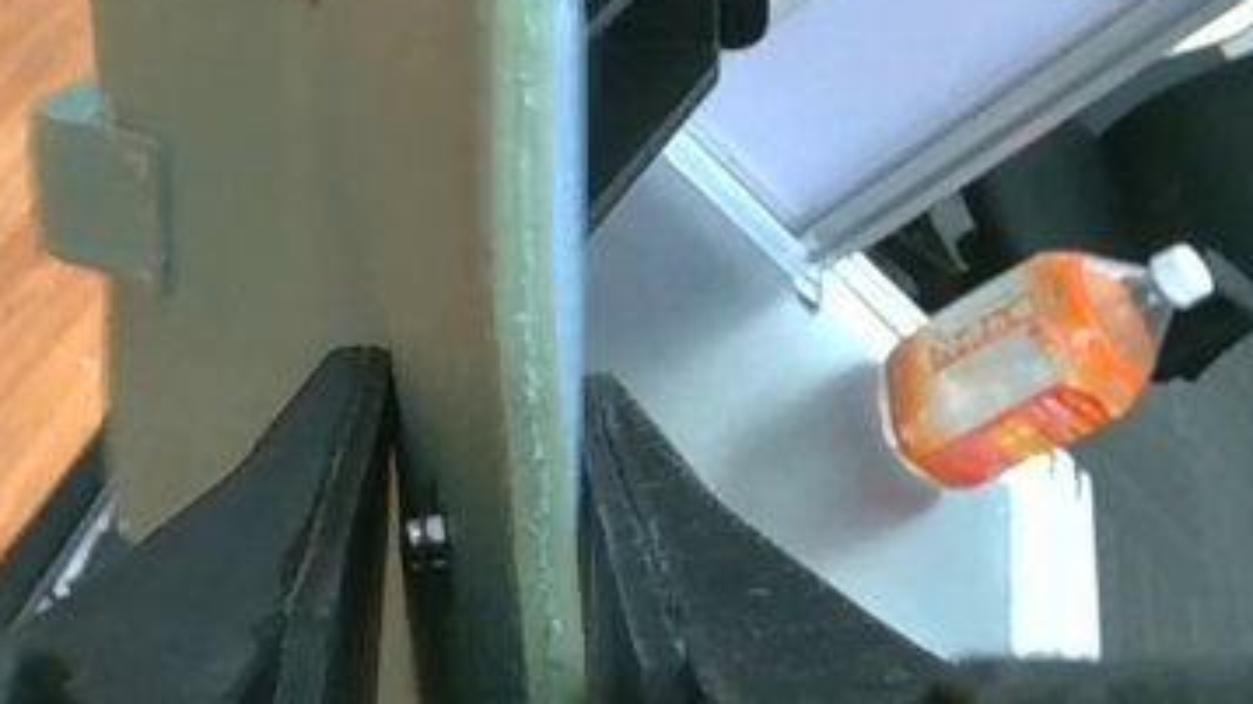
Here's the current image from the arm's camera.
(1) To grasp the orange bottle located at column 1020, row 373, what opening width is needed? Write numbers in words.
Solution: ten centimetres
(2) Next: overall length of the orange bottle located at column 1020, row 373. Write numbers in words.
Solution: twenty-one centimetres
